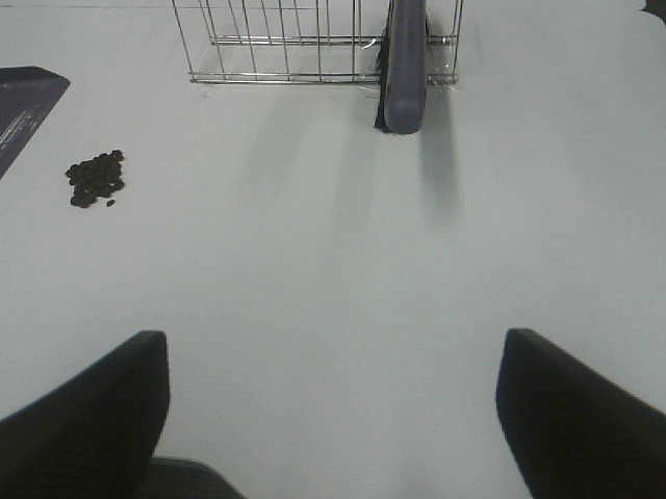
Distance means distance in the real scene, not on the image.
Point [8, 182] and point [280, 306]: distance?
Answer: Around 309 mm.
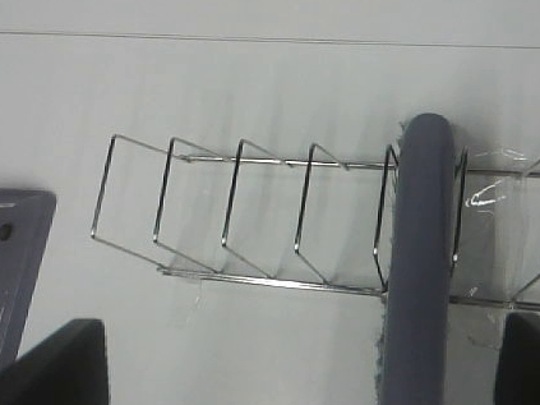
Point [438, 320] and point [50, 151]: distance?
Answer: Around 321 mm.
